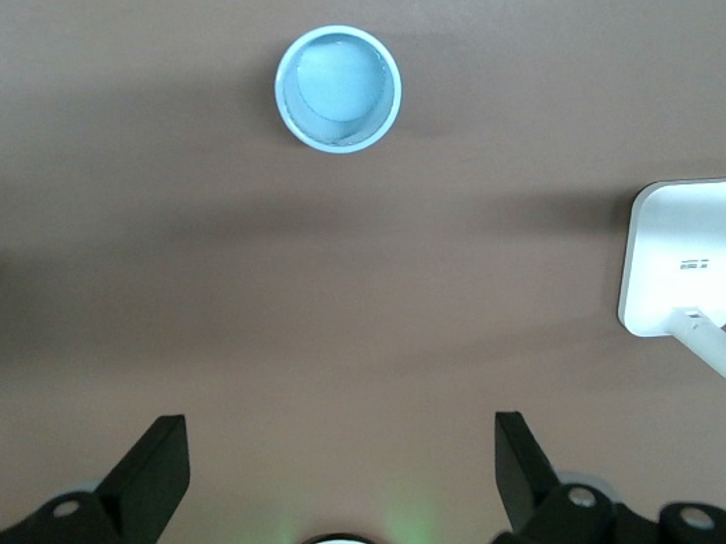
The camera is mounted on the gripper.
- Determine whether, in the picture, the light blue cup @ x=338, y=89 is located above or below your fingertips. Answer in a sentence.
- In the picture, the light blue cup @ x=338, y=89 is above the fingertips.
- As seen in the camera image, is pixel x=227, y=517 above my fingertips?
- No.
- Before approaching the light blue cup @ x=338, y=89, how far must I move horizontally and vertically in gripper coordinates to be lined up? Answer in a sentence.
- To center the light blue cup @ x=338, y=89 on the tool axis, the gripper moves 0.8 inches to the left and 5.9 inches up.
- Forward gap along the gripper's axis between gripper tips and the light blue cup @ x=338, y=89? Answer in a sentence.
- The forward distance from the fingertips along the gripper's pointing direction to the light blue cup @ x=338, y=89 is 12.4 inches.
